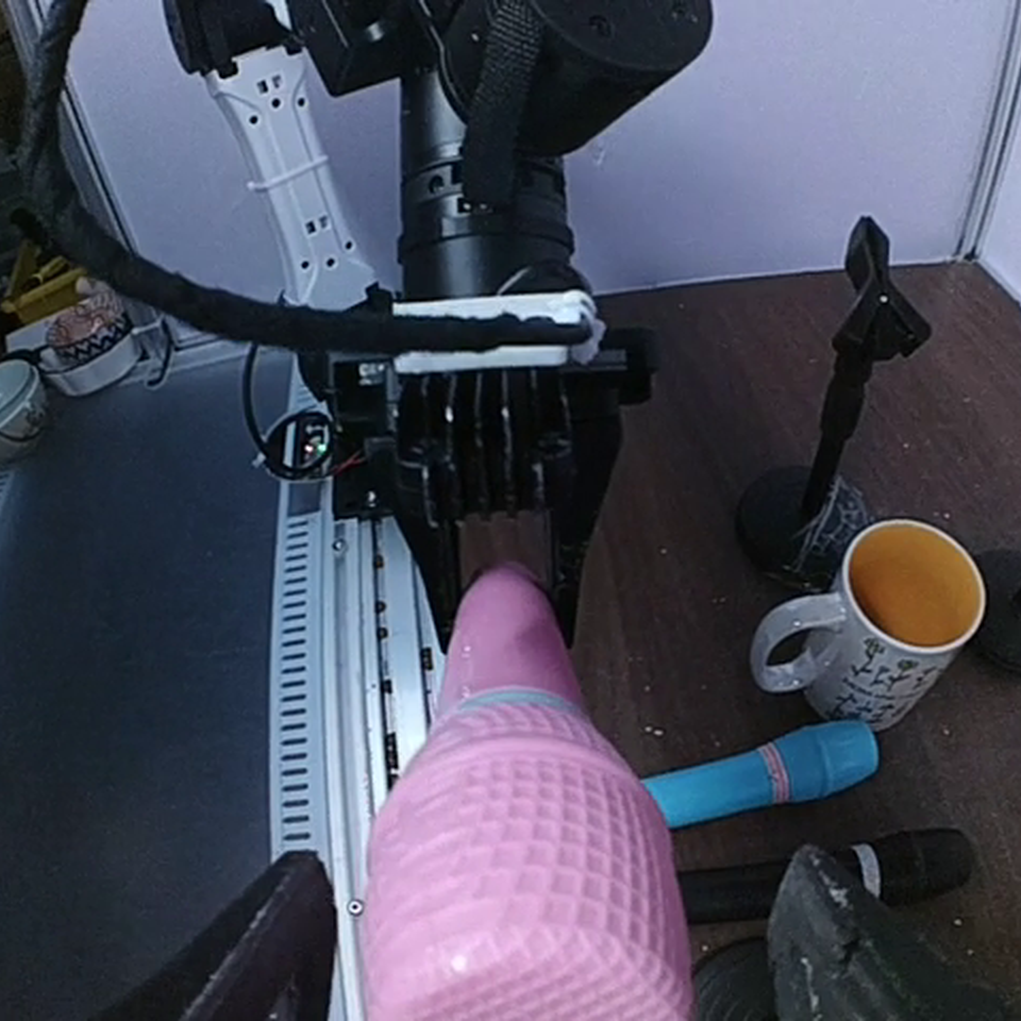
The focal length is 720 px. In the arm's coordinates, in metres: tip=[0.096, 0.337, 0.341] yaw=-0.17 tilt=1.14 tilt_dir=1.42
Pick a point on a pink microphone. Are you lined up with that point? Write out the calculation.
Pink microphone: pixel (522, 902)
Where the gripper would land if lowered straight down: (552, 891)
Offset right in the image: about -0.002 m
Offset up in the image: about -0.007 m
Image right, in the arm's axes = (cos(yaw), sin(yaw)) = (cos(-0.17), sin(-0.17)) = (0.986, -0.169)
Image up, in the arm's axes = (-sin(yaw), cos(yaw)) = (0.169, 0.986)
Move = offset right * image right + offset up * image up = -0.002 * (0.986, -0.169) + (-0.007) * (0.169, 0.986) = (-0.003, -0.007) m
Goal = tip + move = (0.096, 0.337) + (-0.003, -0.007) = (0.093, 0.330) m
Distance to move = sqrt((-0.003)^2 + (-0.007)^2) = 0.008 m
Lined up (within 0.02 m)? 0.008 < 0.02, so yes
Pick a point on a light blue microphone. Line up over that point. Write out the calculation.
Light blue microphone: pixel (819, 760)
Where the gripper would land if lowered straight down: (552, 891)
Offset right in the image: about 0.142 m
Offset up in the image: about 0.119 m
Image right, in the arm's axes = (cos(yaw), sin(yaw)) = (cos(-0.17), sin(-0.17)) = (0.986, -0.169)
Image up, in the arm's axes = (-sin(yaw), cos(yaw)) = (0.169, 0.986)
Move = offset right * image right + offset up * image up = 0.142 * (0.986, -0.169) + 0.119 * (0.169, 0.986) = (0.160, 0.093) m
Goal = tip + move = (0.096, 0.337) + (0.160, 0.093) = (0.256, 0.430) m
Distance to move = sqrt(0.160^2 + 0.093^2) = 0.185 m
Lined up already (within 0.02 m)? 0.185 >= 0.02, so no
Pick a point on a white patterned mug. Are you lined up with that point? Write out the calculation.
White patterned mug: pixel (900, 611)
Where the gripper would land if lowered straight down: (552, 891)
Offset right in the image: about 0.219 m
Offset up in the image: about 0.212 m
Image right, in the arm's axes = (cos(yaw), sin(yaw)) = (cos(-0.17), sin(-0.17)) = (0.986, -0.169)
Image up, in the arm's axes = (-sin(yaw), cos(yaw)) = (0.169, 0.986)
Move = offset right * image right + offset up * image up = 0.219 * (0.986, -0.169) + 0.212 * (0.169, 0.986) = (0.252, 0.172) m
Goal = tip + move = (0.096, 0.337) + (0.252, 0.172) = (0.348, 0.509) m
Distance to move = sqrt(0.252^2 + 0.172^2) = 0.305 m
Lined up (within 0.02 m)? 0.305 >= 0.02, so no
